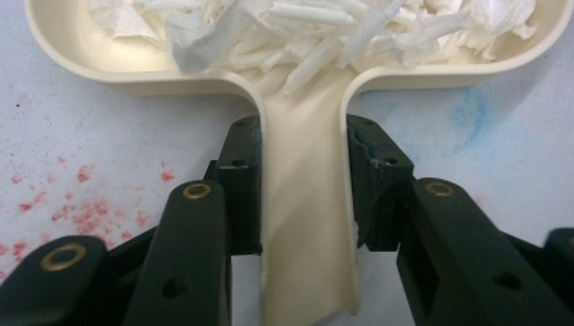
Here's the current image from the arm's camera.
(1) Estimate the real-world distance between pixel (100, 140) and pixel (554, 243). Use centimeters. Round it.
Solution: Straight line: 14 cm.
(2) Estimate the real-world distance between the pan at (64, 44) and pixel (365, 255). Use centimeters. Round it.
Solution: Straight line: 12 cm.
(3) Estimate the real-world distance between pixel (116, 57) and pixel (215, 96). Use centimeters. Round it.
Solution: Straight line: 4 cm.
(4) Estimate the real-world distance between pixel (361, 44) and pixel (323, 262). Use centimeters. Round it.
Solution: Straight line: 7 cm.
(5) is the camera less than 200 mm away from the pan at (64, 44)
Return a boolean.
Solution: true
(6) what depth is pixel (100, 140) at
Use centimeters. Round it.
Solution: Roughly 12 cm from the viewpoint.
